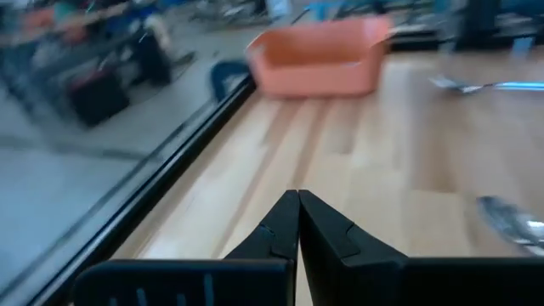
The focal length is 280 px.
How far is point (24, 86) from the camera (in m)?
2.735
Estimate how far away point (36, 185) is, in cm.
197.5
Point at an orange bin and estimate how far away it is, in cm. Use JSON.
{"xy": [293, 71], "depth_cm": 39.4}
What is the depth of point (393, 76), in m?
0.439
